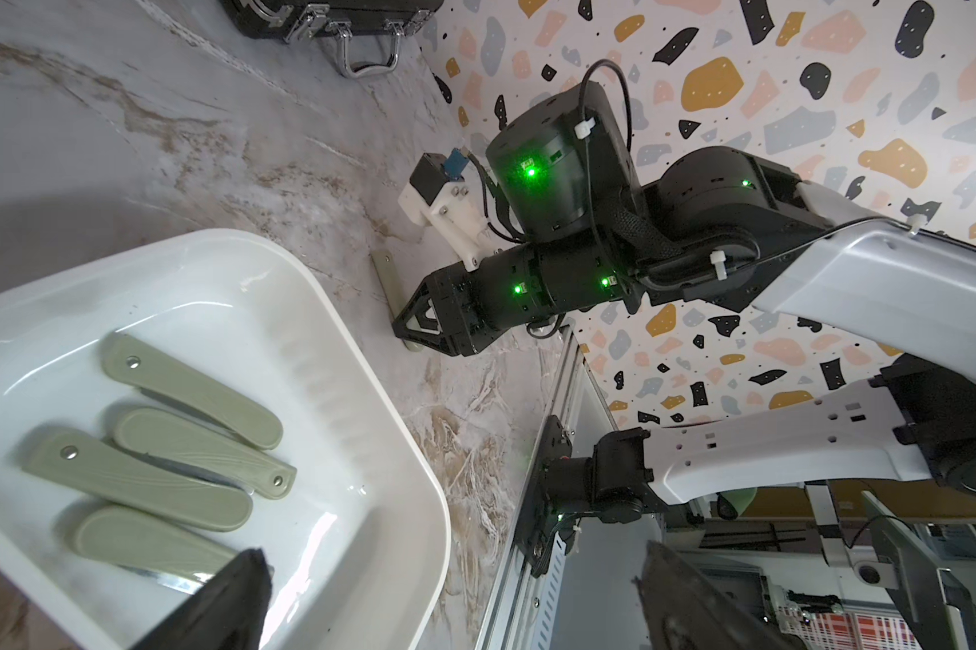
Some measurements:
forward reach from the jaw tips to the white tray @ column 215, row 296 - 0.165 m.
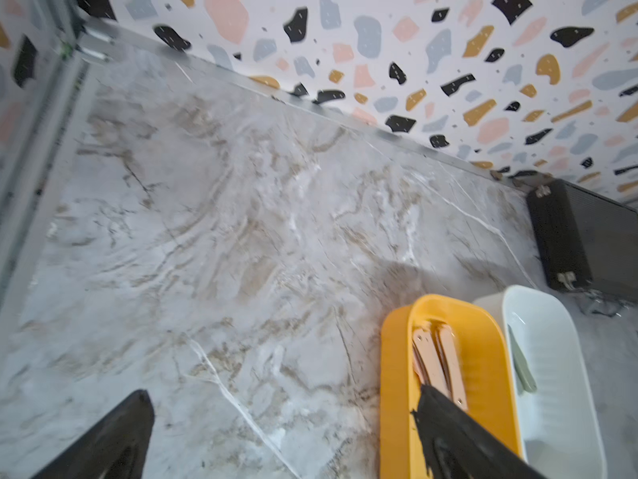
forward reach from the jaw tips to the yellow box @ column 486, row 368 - 0.182 m.
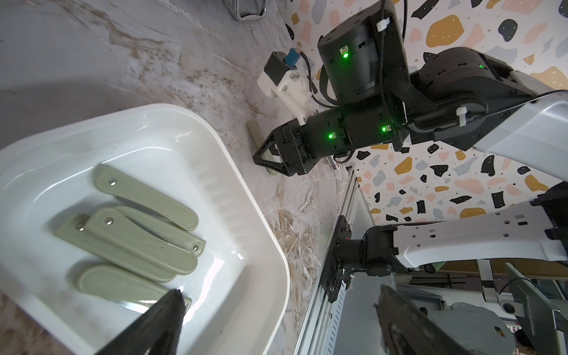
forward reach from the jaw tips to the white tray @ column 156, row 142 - 0.147 m.
